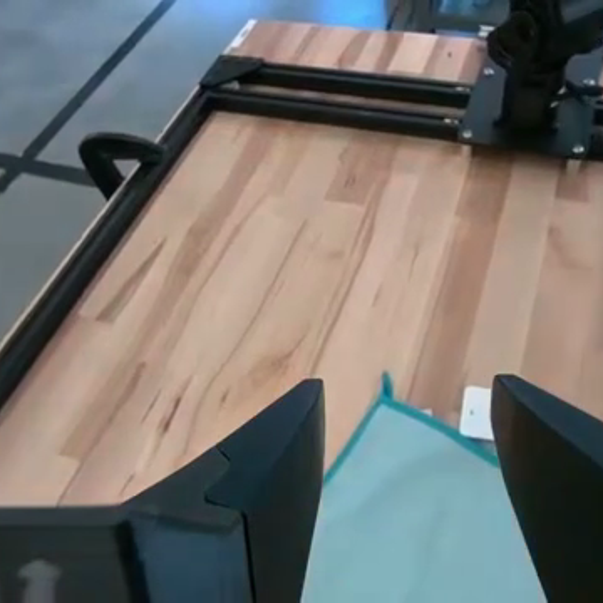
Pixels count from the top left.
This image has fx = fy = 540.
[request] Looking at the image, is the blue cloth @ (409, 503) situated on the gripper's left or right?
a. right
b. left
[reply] a
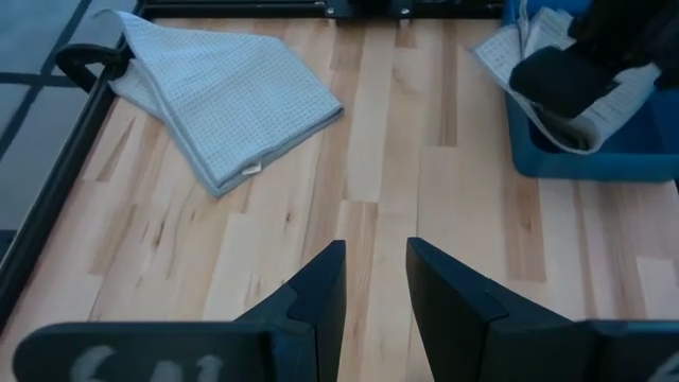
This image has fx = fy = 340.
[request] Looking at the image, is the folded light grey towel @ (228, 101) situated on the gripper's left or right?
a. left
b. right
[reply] a
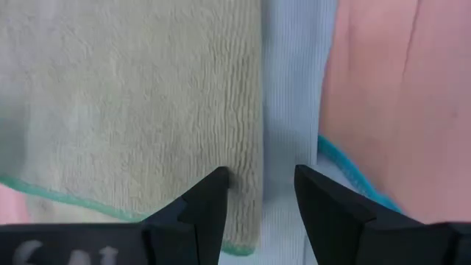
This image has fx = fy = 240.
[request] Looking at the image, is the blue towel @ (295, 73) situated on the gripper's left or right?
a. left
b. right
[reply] b
